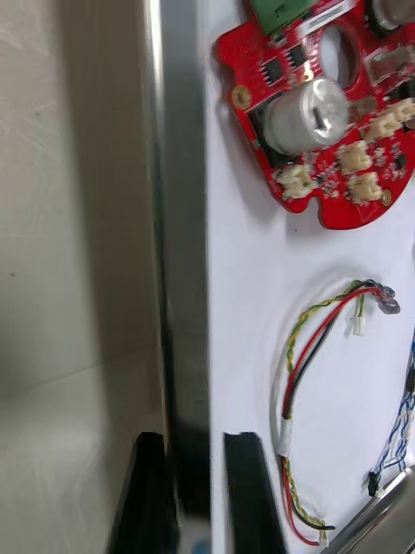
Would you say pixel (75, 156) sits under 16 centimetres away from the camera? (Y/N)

Y.

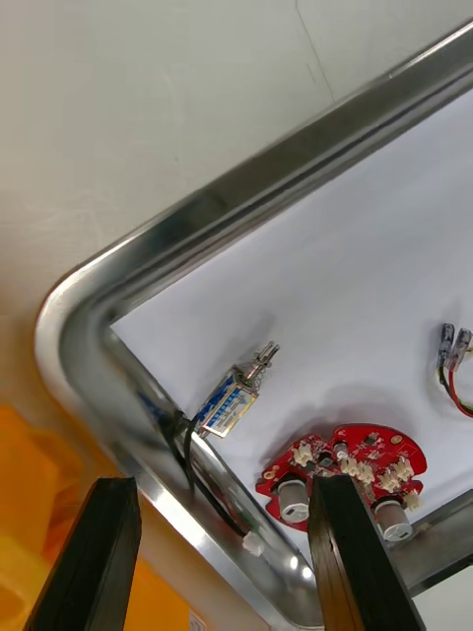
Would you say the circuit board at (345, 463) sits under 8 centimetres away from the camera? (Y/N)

N.

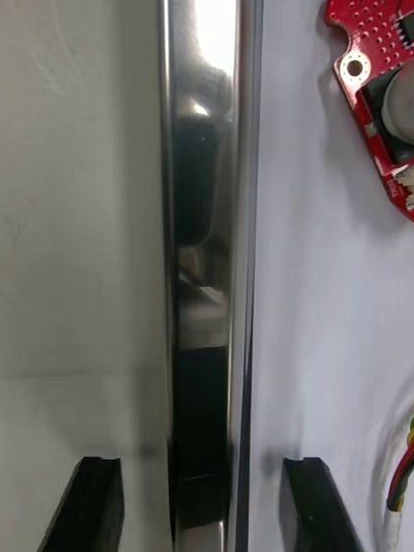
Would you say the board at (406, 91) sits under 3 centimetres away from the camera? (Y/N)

N.

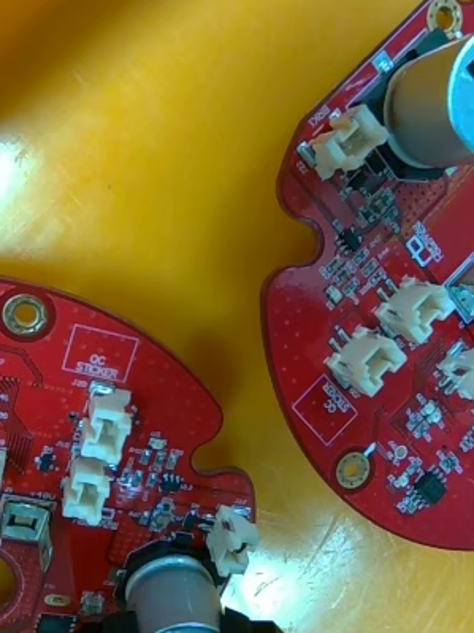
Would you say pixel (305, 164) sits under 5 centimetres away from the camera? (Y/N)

N.

